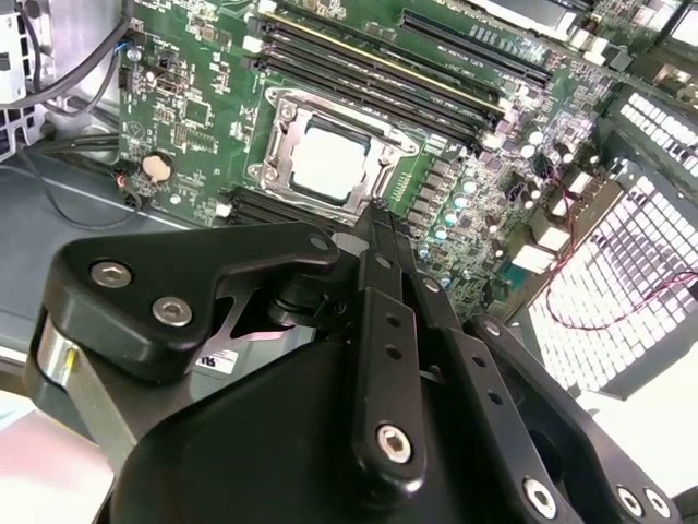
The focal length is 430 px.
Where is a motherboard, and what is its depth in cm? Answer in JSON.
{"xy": [449, 109], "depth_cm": 25.9}
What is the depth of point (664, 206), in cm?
21.2
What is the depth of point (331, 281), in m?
0.113
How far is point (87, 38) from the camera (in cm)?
27.5
